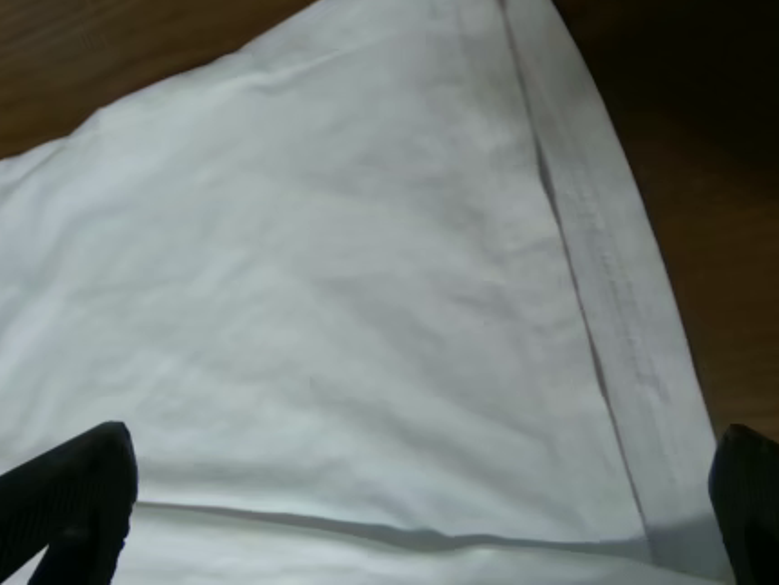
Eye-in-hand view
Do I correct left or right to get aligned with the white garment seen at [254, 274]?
left
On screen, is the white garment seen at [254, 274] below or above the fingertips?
above
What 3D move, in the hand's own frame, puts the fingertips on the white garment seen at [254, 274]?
left: 0.072 m, down: 0.040 m, forward: 0.154 m
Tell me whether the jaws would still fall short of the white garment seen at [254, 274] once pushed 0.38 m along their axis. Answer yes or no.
no
